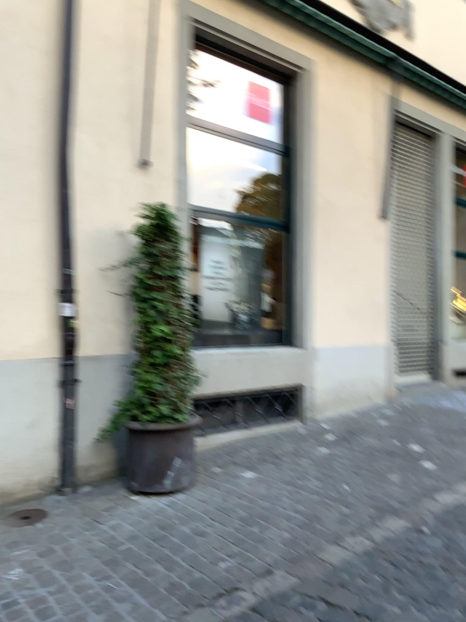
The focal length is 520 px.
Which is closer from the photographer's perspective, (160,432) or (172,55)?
(160,432)

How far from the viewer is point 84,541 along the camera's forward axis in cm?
299

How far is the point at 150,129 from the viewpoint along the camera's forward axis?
455 centimetres

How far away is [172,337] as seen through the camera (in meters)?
4.05

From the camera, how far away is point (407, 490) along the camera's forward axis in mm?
3525

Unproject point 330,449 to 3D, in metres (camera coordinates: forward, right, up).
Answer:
(4.38, 0.83, -1.23)

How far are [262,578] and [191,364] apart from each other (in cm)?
244

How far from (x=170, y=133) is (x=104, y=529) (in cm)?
330

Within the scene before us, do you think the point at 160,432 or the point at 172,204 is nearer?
the point at 160,432

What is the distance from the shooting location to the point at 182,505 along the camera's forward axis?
11.2 ft

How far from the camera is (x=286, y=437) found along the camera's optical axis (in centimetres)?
477

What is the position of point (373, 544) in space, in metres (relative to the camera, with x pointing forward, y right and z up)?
(2.83, 0.78, -1.31)

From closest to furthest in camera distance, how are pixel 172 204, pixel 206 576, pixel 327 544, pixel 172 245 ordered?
pixel 206 576, pixel 327 544, pixel 172 245, pixel 172 204

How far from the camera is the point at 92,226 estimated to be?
4.15 metres

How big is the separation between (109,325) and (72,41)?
2.27m

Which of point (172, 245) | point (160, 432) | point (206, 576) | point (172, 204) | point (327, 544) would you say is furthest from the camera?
point (172, 204)

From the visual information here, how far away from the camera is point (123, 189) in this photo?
14.3ft

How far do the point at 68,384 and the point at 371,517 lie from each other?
93.5 inches

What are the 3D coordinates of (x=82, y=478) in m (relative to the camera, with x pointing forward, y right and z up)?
(3.96, -1.15, -1.34)

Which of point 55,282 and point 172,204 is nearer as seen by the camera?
point 55,282

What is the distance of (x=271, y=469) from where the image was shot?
4.00 meters

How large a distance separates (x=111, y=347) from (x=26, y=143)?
168 cm

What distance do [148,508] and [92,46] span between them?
141 inches
